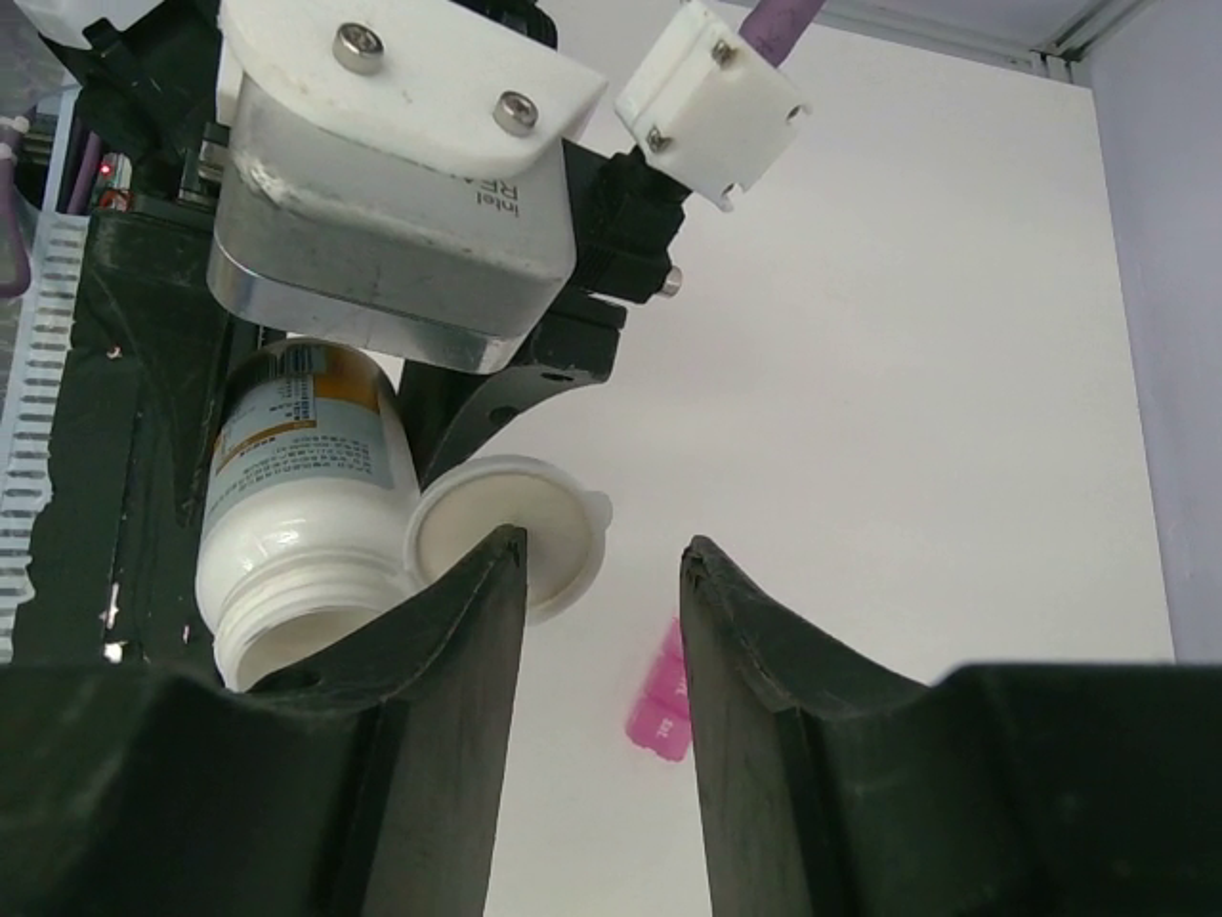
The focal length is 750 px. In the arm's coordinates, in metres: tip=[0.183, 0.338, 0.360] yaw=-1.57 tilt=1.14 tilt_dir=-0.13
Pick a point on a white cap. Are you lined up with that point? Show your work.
White cap: pixel (493, 491)
Going straight down, the gripper lands at: (575, 559)
Offset right in the image ≈ -0.021 m
Offset up in the image ≈ 0.012 m
Image right, in the arm's axes = (cos(yaw), sin(yaw)) = (cos(-1.57), sin(-1.57)) = (0.001, -1.000)
Image up, in the arm's axes = (-sin(yaw), cos(yaw)) = (1.000, 0.001)
Move = offset right * image right + offset up * image up = -0.021 * (0.001, -1.000) + 0.012 * (1.000, 0.001) = (0.012, 0.021) m
New position = tip + move = (0.183, 0.338) + (0.012, 0.021) = (0.195, 0.359) m
Distance to move = sqrt(0.012^2 + 0.021^2) = 0.024 m
Lined up (within 0.02 m)? 0.024 >= 0.02, so no
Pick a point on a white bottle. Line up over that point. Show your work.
White bottle: pixel (312, 478)
Going straight down, the gripper lands at: (575, 559)
Offset right in the image ≈ -0.058 m
Offset up in the image ≈ 0.014 m
Image right, in the arm's axes = (cos(yaw), sin(yaw)) = (cos(-1.57), sin(-1.57)) = (0.001, -1.000)
Image up, in the arm's axes = (-sin(yaw), cos(yaw)) = (1.000, 0.001)
Move = offset right * image right + offset up * image up = -0.058 * (0.001, -1.000) + 0.014 * (1.000, 0.001) = (0.014, 0.058) m
New position = tip + move = (0.183, 0.338) + (0.014, 0.058) = (0.197, 0.396) m
Distance to move = sqrt(0.014^2 + 0.058^2) = 0.060 m
Already lined up (within 0.02 m)? 0.060 >= 0.02, so no
